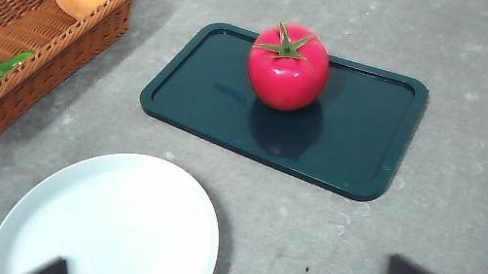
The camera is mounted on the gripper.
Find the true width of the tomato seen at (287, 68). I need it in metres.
0.075 metres
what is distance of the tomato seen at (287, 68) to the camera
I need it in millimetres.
396 millimetres
